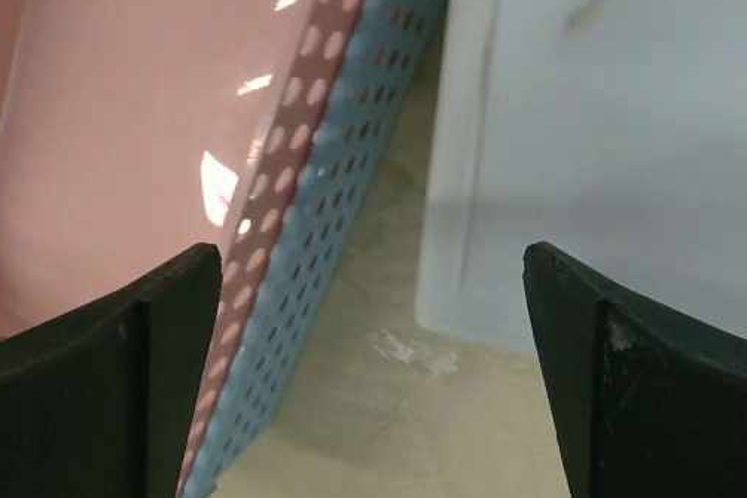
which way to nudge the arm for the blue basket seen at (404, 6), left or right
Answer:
Right, judging by the image.
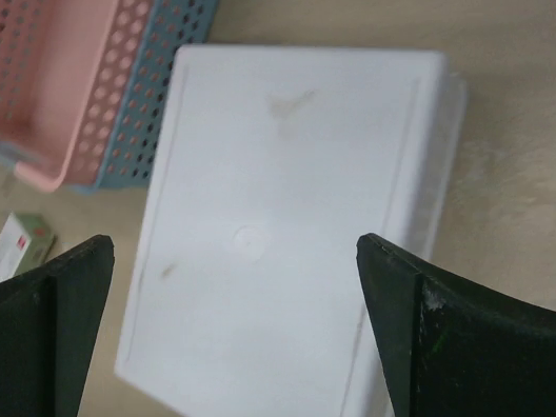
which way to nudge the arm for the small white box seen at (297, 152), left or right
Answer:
Right, judging by the image.
